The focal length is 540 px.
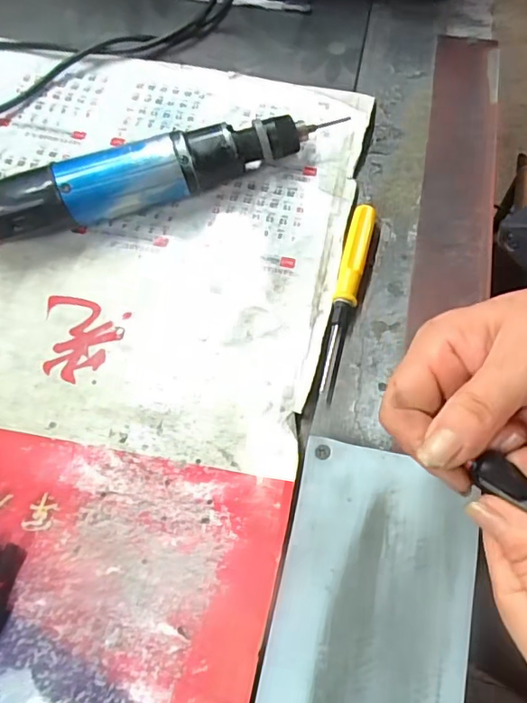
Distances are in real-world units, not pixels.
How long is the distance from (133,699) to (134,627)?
0.030 metres

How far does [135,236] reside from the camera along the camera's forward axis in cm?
36.0

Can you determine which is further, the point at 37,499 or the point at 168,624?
the point at 37,499

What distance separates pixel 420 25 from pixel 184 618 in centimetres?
43.8

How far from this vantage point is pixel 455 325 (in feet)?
0.730

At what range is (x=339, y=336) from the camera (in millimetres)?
313

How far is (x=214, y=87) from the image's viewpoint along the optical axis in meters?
0.395

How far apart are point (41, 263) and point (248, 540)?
8.33 inches

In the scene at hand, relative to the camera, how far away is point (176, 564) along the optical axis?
0.286 m

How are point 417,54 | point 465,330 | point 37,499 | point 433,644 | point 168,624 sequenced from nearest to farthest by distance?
point 465,330 → point 433,644 → point 168,624 → point 37,499 → point 417,54

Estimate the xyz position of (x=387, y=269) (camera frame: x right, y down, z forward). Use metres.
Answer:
(0.080, -0.052, 0.331)

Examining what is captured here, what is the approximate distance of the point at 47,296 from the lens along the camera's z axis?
0.350 m

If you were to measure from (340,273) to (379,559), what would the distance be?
158 mm

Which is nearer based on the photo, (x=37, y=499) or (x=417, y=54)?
(x=37, y=499)

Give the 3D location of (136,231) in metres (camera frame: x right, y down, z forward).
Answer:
(-0.078, -0.078, 0.361)

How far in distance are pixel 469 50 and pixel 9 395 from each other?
0.392 metres

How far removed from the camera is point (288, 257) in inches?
13.35

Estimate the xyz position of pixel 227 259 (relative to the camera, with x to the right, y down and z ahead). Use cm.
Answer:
(-2.0, -5.9, 34.6)

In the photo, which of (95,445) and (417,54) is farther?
(417,54)

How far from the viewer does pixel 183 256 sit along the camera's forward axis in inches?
13.77

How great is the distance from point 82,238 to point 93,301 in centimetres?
4.7

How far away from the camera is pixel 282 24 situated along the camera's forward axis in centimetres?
41.9

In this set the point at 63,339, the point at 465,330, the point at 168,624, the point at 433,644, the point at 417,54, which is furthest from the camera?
the point at 417,54
